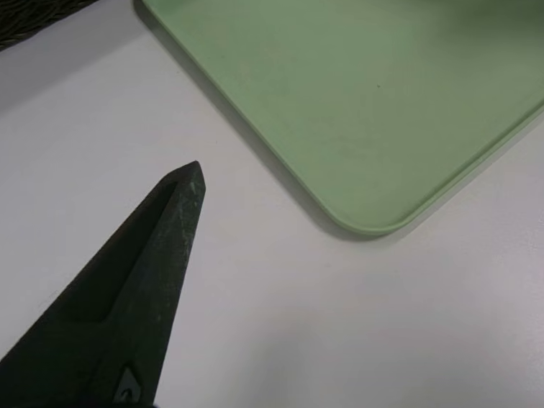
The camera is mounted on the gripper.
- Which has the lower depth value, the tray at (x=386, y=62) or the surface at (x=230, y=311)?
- the surface at (x=230, y=311)
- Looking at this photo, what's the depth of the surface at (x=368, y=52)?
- ~31.9 cm
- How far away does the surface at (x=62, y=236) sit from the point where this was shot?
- ~29.0 cm
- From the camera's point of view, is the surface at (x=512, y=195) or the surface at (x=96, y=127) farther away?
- the surface at (x=96, y=127)
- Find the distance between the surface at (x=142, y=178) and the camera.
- ~30.0 cm
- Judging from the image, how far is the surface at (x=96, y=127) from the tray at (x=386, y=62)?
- ~19.8 cm
